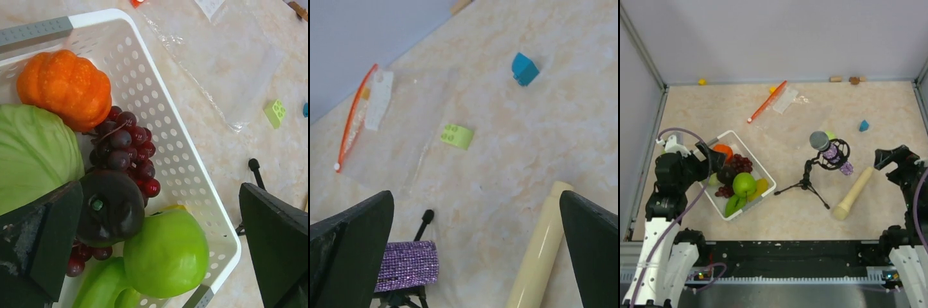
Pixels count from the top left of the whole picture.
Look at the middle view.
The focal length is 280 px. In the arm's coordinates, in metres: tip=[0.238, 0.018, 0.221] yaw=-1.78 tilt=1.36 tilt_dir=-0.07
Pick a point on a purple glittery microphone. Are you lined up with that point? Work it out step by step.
Purple glittery microphone: at (407, 264)
Going straight down, the gripper lands at: (580, 245)
Gap right in the image: about -0.101 m
Gap up in the image: about -0.028 m
Image right, in the arm's axes = (cos(yaw), sin(yaw)) = (cos(-1.78), sin(-1.78)) = (-0.208, -0.978)
Image up, in the arm's axes = (-sin(yaw), cos(yaw)) = (0.978, -0.208)
Move = gap right * image right + gap up * image up = -0.101 * (-0.208, -0.978) + (-0.028) * (0.978, -0.208) = (-0.006, 0.105) m
Goal = tip + move = (0.238, 0.018) + (-0.006, 0.105) = (0.232, 0.123) m
Length of the move = sqrt((-0.006)^2 + 0.105^2) = 0.105 m
Lined up (within 0.02 m)? 0.105 >= 0.02, so no
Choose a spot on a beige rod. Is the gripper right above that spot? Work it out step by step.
Beige rod: at (539, 249)
Going straight down, the gripper lands at: (580, 245)
Gap right in the image: about -0.038 m
Gap up in the image: about -0.004 m
Image right, in the arm's axes = (cos(yaw), sin(yaw)) = (cos(-1.78), sin(-1.78)) = (-0.208, -0.978)
Image up, in the arm's axes = (-sin(yaw), cos(yaw)) = (0.978, -0.208)
Move = gap right * image right + gap up * image up = -0.038 * (-0.208, -0.978) + (-0.004) * (0.978, -0.208) = (0.004, 0.038) m
Goal = tip + move = (0.238, 0.018) + (0.004, 0.038) = (0.242, 0.056) m
Length of the move = sqrt(0.004^2 + 0.038^2) = 0.038 m
Lined up (within 0.02 m)? 0.038 >= 0.02, so no
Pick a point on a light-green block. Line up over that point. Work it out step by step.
Light-green block: at (458, 135)
Going straight down, the gripper lands at: (580, 245)
Gap right in the image: about -0.162 m
Gap up in the image: about 0.178 m
Image right, in the arm's axes = (cos(yaw), sin(yaw)) = (cos(-1.78), sin(-1.78)) = (-0.208, -0.978)
Image up, in the arm's axes = (-sin(yaw), cos(yaw)) = (0.978, -0.208)
Move = gap right * image right + gap up * image up = -0.162 * (-0.208, -0.978) + 0.178 * (0.978, -0.208) = (0.208, 0.121) m
Goal = tip + move = (0.238, 0.018) + (0.208, 0.121) = (0.446, 0.139) m
Length of the move = sqrt(0.208^2 + 0.121^2) = 0.241 m
Already lined up (within 0.02 m)? 0.241 >= 0.02, so no
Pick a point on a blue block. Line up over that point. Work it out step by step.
Blue block: at (524, 69)
Going straight down, the gripper lands at: (580, 245)
Gap right in the image: about -0.034 m
Gap up in the image: about 0.244 m
Image right, in the arm's axes = (cos(yaw), sin(yaw)) = (cos(-1.78), sin(-1.78)) = (-0.208, -0.978)
Image up, in the arm's axes = (-sin(yaw), cos(yaw)) = (0.978, -0.208)
Move = gap right * image right + gap up * image up = -0.034 * (-0.208, -0.978) + 0.244 * (0.978, -0.208) = (0.246, -0.017) m
Goal = tip + move = (0.238, 0.018) + (0.246, -0.017) = (0.484, 0.001) m
Length of the move = sqrt(0.246^2 + (-0.017)^2) = 0.247 m
Already lined up (within 0.02 m)? 0.247 >= 0.02, so no
